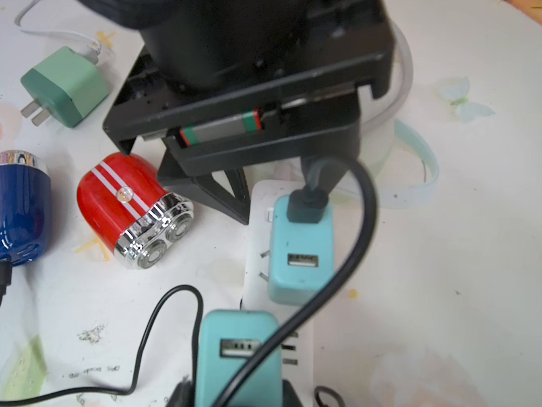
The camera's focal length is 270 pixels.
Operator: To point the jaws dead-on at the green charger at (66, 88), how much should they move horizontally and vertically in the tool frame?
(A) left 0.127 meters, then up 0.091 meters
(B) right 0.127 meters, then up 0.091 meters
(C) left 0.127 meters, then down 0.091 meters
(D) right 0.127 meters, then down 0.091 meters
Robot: (A) left 0.127 meters, then up 0.091 meters
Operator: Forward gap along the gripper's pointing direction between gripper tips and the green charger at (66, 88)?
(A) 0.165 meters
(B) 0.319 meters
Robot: (A) 0.165 meters
